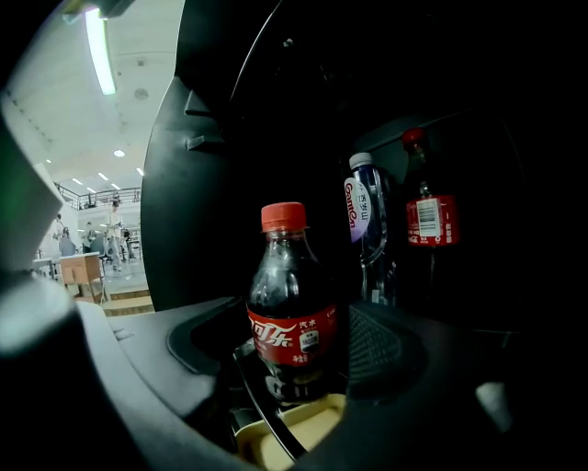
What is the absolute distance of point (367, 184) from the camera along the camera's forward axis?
14.5 cm

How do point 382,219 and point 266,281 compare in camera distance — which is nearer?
point 266,281

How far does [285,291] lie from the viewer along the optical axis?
0.07m

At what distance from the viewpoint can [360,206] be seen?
14.7 centimetres

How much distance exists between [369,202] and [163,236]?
238 mm

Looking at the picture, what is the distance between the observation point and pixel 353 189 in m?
0.15

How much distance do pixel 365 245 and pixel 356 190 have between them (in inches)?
2.49

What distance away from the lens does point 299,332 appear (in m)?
0.07

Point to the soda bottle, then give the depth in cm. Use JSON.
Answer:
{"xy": [290, 303], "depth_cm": 7.2}

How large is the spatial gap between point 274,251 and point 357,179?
0.13 m

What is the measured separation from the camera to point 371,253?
0.482 ft

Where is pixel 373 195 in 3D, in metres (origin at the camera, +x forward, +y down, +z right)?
(0.143, -0.042, 0.091)

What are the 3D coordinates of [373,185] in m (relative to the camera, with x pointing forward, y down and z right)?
(0.144, -0.055, 0.093)

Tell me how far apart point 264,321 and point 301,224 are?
64 millimetres

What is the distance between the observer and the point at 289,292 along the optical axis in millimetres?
74

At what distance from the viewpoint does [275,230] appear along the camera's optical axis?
0.287 feet
